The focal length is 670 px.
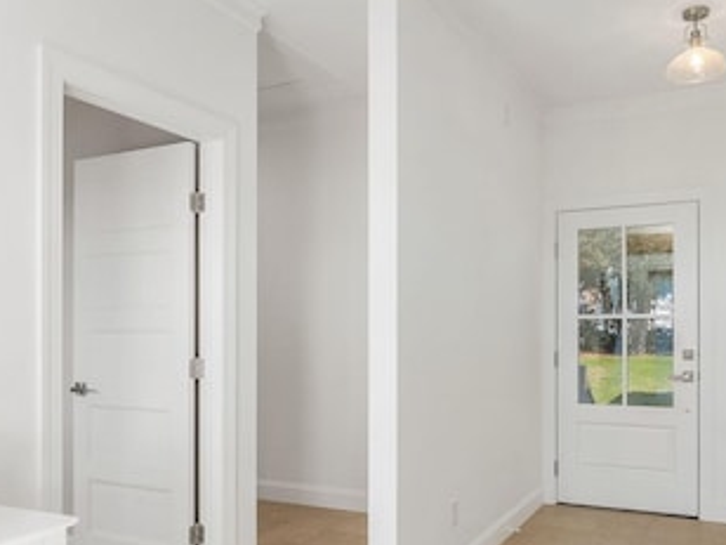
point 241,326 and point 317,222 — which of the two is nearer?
point 241,326

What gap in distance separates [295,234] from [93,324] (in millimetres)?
1819

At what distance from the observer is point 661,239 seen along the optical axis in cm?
427

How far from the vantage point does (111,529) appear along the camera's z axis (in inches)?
128

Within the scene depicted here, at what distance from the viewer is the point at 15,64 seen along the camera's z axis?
230 centimetres

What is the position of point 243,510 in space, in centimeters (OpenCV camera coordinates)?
(-54, 111, 309)

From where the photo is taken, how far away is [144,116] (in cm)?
278

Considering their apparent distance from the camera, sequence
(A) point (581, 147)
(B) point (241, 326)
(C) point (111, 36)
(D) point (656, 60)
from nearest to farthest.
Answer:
(C) point (111, 36) → (B) point (241, 326) → (D) point (656, 60) → (A) point (581, 147)

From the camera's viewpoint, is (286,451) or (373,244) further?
(286,451)

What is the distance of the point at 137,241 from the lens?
3.25m

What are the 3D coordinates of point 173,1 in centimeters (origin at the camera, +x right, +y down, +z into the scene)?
(-77, -112, 293)

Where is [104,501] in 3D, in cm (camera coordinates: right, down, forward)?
(-123, 111, 329)

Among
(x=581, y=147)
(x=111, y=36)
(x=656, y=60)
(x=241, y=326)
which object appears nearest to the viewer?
(x=111, y=36)

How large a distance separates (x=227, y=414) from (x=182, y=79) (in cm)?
145

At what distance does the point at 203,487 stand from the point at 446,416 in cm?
114

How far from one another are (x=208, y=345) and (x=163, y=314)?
27cm

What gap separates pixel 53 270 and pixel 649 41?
10.1 feet

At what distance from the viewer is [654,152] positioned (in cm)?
431

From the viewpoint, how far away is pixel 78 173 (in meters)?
3.48

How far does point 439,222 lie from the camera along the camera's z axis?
3.07m

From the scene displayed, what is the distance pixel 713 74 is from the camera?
2.88 m

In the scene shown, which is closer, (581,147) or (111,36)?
(111,36)

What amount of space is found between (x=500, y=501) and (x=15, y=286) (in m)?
2.75
